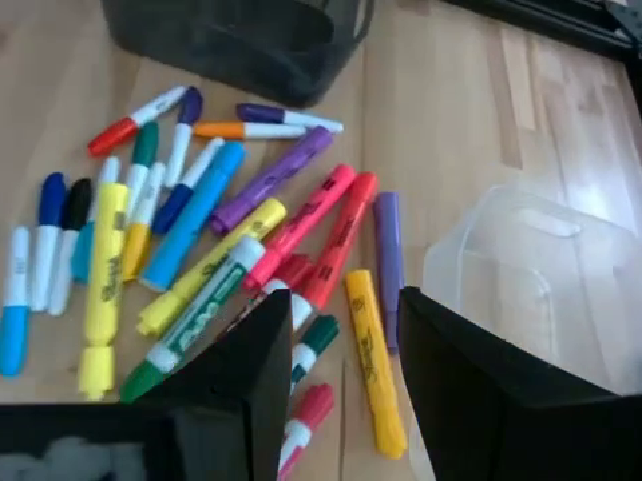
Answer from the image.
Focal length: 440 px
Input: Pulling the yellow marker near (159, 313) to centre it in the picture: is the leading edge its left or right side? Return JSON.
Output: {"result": "right"}
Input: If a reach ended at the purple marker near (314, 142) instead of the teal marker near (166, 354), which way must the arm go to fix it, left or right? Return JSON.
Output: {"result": "left"}
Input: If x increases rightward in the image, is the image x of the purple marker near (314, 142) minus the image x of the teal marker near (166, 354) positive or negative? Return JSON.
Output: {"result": "positive"}
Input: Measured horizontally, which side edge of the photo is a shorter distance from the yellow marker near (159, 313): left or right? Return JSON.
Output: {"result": "left"}
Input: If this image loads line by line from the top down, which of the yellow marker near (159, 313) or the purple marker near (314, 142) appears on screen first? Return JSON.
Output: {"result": "the purple marker"}
